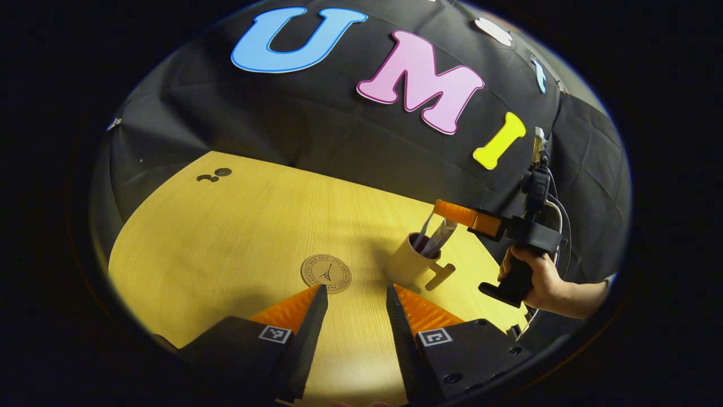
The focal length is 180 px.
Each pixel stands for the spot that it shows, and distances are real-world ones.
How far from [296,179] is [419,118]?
1.452 ft

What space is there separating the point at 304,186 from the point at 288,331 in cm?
49.4

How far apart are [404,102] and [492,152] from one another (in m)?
0.466

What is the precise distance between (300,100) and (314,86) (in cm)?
6.1

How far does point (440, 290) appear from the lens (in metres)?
0.330

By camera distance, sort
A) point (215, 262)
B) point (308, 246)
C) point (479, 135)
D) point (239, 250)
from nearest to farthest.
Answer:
1. point (215, 262)
2. point (239, 250)
3. point (308, 246)
4. point (479, 135)

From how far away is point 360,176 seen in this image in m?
0.660

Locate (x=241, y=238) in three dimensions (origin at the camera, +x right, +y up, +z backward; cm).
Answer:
(-21.3, -6.4, -26.8)

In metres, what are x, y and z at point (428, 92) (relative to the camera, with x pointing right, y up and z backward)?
(0.199, 0.385, -0.406)

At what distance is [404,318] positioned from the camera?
3.47 inches

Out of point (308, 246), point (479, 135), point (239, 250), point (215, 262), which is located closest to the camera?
point (215, 262)

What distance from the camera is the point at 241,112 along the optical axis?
37.7 centimetres

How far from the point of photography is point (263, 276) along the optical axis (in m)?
0.228

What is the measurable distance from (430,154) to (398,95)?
0.892 ft

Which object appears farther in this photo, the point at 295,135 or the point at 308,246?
the point at 295,135

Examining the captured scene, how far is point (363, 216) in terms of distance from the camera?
49.3cm

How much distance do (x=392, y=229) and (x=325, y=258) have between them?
239 millimetres

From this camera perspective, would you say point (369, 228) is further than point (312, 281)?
Yes

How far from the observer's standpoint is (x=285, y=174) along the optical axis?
1.747ft

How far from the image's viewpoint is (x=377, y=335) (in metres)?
0.205

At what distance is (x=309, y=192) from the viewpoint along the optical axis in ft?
1.634

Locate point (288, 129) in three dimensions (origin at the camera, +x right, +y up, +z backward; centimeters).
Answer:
(-21.9, 26.6, -46.6)

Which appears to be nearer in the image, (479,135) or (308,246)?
(308,246)
